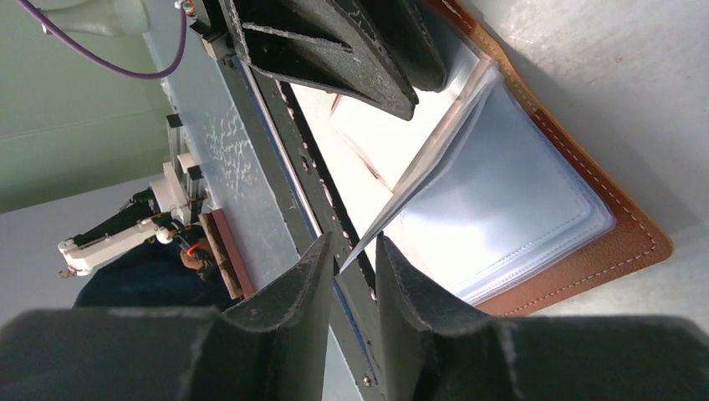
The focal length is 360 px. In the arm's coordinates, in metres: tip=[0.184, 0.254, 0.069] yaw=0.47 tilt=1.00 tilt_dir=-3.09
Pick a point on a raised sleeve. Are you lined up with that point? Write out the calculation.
Raised sleeve: pixel (419, 171)
Where the gripper would land if lowered straight down: (438, 204)
Offset right in the picture: about -0.012 m
Offset up in the picture: about 0.014 m
Picture right, in the arm's axes = (cos(yaw), sin(yaw)) = (cos(0.47), sin(0.47)) = (0.892, 0.453)
Picture up, in the arm's axes = (-sin(yaw), cos(yaw)) = (-0.453, 0.892)
Move = offset right * picture right + offset up * picture up = -0.012 * (0.892, 0.453) + 0.014 * (-0.453, 0.892) = (-0.017, 0.007) m
Goal = tip + move = (0.184, 0.254) + (-0.017, 0.007) = (0.167, 0.261) m
Length of the move = sqrt((-0.017)^2 + 0.007^2) = 0.018 m
Lined up (within 0.02 m)? 0.018 < 0.02, so yes
